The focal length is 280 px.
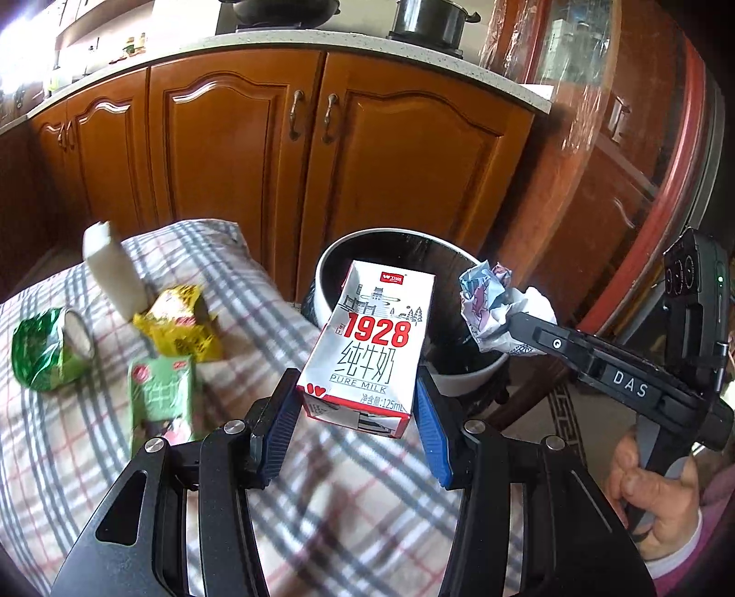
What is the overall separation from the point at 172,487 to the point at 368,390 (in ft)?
0.255

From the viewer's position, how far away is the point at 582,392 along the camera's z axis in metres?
0.846

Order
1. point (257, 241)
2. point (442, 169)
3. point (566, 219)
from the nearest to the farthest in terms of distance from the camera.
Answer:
point (566, 219), point (442, 169), point (257, 241)

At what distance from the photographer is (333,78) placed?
43.2 cm

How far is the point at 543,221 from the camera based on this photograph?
0.507 meters

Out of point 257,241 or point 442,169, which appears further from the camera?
point 257,241

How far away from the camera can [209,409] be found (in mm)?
165

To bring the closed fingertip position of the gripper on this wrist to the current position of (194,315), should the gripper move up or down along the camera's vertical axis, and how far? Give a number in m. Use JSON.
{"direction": "up", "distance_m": 0.026}

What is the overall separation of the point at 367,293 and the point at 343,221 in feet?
1.795

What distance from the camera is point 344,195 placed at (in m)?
0.612

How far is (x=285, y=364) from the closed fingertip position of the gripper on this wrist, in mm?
79

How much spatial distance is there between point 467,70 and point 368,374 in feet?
1.838

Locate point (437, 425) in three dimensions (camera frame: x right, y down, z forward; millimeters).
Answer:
(25, 38, 79)

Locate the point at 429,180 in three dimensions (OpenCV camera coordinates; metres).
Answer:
(0.164, -0.265, 0.565)

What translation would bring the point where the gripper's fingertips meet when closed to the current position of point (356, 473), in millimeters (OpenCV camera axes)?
(1, 71, 22)

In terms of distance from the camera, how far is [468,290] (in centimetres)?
19.3

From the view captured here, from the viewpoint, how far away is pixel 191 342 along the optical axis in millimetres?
171

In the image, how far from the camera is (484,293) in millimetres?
185

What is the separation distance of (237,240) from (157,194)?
1.772 feet

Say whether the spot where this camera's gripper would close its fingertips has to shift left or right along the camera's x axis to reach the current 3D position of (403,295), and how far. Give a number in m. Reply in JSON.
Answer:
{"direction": "right", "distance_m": 0.025}

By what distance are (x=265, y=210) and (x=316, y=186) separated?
0.145m

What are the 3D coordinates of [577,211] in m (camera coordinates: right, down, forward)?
(0.446, -0.182, 0.415)

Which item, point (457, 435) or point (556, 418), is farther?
point (556, 418)

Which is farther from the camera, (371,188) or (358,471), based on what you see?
(371,188)

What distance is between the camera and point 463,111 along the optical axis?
0.449 metres

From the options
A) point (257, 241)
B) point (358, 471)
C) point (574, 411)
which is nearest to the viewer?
point (358, 471)

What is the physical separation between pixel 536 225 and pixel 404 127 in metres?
0.362
